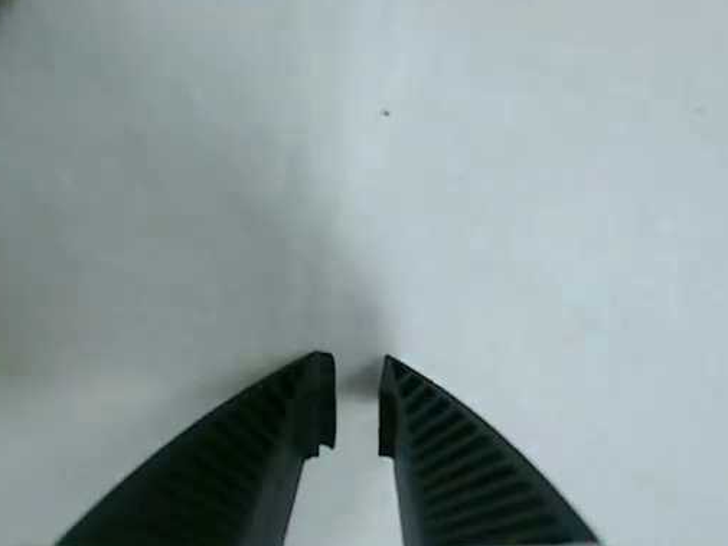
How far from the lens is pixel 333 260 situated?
0.111 meters

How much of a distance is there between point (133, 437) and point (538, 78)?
9.4 cm

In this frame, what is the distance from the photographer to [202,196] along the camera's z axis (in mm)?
106

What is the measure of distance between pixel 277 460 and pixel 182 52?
63 millimetres

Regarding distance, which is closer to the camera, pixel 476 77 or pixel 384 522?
pixel 476 77

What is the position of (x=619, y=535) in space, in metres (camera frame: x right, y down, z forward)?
(0.053, 0.054, 0.133)

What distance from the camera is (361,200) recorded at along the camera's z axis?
0.108 metres

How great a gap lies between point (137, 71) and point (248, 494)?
0.213 feet

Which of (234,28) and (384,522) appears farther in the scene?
(384,522)

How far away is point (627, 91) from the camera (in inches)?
4.17

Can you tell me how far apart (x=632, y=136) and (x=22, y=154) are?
9.8 cm

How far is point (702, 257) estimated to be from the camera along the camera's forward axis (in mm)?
115

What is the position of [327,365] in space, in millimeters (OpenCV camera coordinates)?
(-6, 16, 114)

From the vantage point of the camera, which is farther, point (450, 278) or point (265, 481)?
point (450, 278)

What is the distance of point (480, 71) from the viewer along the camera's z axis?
10.3 centimetres

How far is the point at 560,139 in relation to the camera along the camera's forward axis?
107 millimetres

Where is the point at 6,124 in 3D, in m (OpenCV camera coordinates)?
(-0.055, -0.023, 0.102)

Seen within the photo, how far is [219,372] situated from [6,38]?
62 mm

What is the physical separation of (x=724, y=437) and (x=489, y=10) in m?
0.093

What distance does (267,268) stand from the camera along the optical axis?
11.0cm

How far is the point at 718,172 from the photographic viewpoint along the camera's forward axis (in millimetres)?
111
